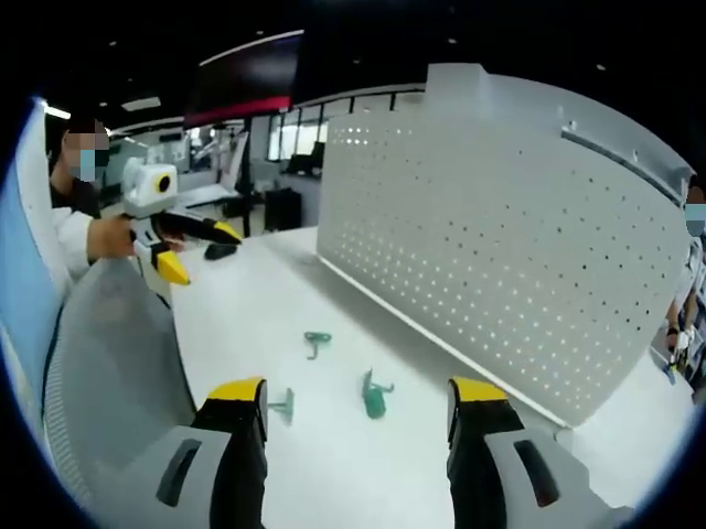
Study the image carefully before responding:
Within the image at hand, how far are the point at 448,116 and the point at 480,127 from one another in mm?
55

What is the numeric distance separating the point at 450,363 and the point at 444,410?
97 millimetres

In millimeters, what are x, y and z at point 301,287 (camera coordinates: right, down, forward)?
(-119, 29, 494)

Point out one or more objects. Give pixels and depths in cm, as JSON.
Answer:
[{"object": "white perforated mounting plate", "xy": [495, 233], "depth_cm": 27.3}, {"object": "white table", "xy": [331, 463], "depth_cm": 19.0}]

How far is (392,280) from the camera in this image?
44.2cm

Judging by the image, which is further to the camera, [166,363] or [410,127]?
[410,127]

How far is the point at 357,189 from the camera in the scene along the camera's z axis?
454 mm

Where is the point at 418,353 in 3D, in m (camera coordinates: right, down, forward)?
(0.102, 0.133, 0.364)

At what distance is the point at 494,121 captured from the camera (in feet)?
0.733

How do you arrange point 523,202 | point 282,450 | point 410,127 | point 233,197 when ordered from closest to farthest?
point 282,450 → point 523,202 → point 410,127 → point 233,197

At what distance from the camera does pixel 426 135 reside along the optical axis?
30.8cm

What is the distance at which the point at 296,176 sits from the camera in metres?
2.654

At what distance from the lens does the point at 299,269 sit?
0.564 m

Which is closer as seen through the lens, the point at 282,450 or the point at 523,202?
the point at 282,450

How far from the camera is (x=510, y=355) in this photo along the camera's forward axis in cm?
28.5

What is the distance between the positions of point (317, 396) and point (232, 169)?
2.981 feet

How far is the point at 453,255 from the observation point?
0.332m

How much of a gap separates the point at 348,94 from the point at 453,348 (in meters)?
4.934
